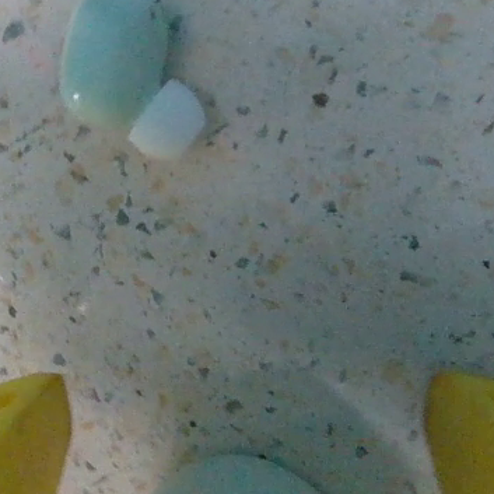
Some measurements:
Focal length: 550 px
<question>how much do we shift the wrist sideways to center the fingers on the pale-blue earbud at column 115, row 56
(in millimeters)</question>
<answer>Just about 19 millimeters to the left.</answer>
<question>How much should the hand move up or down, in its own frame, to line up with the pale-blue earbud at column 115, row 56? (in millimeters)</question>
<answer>You'd move 56 millimeters up.</answer>
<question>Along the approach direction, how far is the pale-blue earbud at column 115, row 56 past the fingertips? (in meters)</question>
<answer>0.011 meters.</answer>
